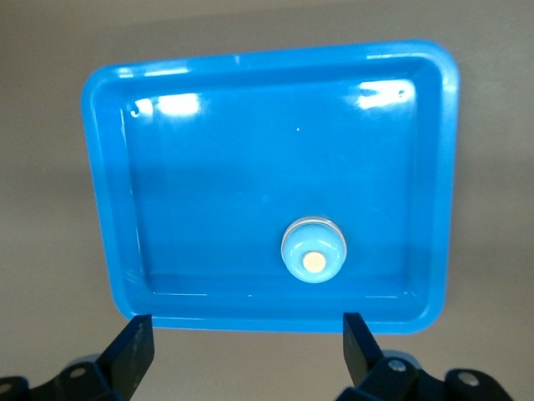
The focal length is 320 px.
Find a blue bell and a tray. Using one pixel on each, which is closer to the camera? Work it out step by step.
Blue bell: at (313, 251), depth ≈ 29.3 cm
Tray: at (117, 251), depth ≈ 33.0 cm
Depths: 29.3 < 33.0
Closer: blue bell
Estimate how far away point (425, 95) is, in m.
0.277
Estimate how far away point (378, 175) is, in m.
0.309
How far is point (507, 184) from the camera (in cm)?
30.0
